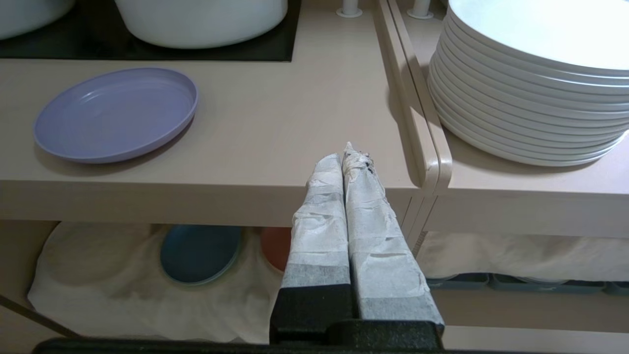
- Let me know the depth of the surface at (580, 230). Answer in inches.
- 14.0 inches.
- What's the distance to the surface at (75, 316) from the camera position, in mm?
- 698 millimeters.
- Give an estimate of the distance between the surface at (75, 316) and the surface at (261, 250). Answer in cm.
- 44.7 centimeters.
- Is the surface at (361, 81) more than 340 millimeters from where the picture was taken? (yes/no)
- Yes.
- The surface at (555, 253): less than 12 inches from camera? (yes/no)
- No.
